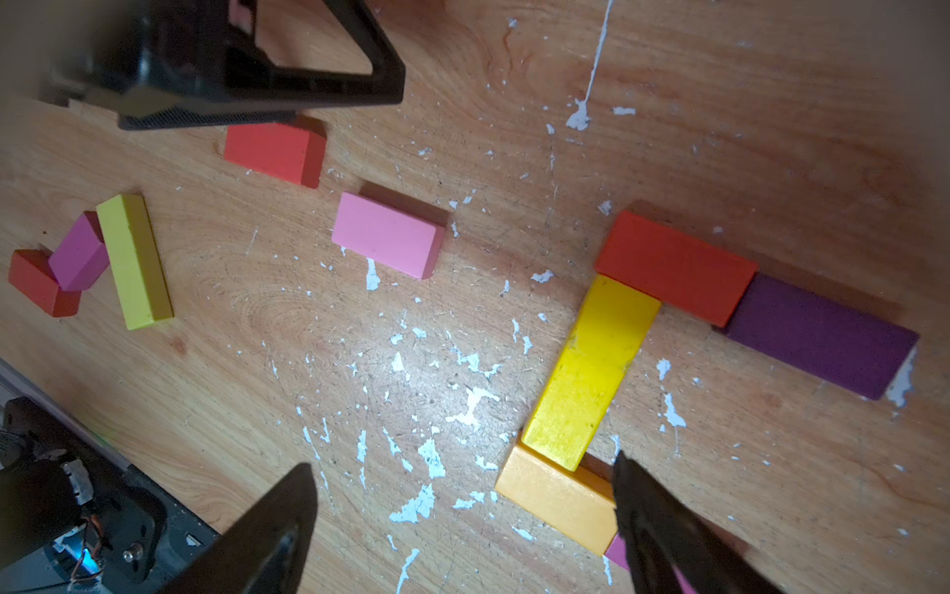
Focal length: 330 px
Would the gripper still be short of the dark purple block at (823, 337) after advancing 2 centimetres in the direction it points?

yep

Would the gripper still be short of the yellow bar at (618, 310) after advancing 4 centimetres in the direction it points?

yep

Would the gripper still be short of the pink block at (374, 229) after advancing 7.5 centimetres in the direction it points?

yep

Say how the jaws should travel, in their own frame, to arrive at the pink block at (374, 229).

5.2 centimetres to the left, 3.3 centimetres up, 11.7 centimetres forward

